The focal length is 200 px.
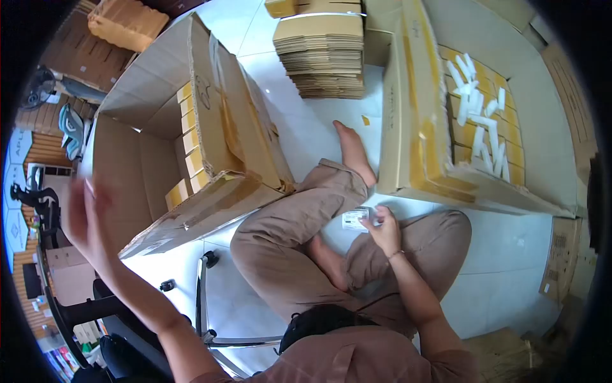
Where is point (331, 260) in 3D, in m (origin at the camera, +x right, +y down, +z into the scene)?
(0.080, 0.166, 0.541)

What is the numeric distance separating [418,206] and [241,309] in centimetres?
74.3

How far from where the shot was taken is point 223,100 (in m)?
0.28

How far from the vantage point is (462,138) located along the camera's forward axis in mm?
325

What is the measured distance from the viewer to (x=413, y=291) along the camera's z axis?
1.162 feet

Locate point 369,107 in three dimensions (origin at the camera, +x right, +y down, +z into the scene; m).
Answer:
(0.220, -0.314, 0.572)

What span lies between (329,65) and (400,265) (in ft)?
1.71

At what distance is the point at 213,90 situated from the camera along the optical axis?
0.859 feet

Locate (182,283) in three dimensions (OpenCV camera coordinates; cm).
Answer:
(-55.8, 37.1, 72.1)

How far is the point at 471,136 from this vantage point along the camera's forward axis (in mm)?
320

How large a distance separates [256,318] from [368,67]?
1.03 metres

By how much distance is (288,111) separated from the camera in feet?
2.03

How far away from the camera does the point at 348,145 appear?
524mm

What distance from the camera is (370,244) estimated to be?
53.8 centimetres

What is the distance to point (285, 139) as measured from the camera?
608mm

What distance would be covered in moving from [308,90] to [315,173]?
0.891 ft
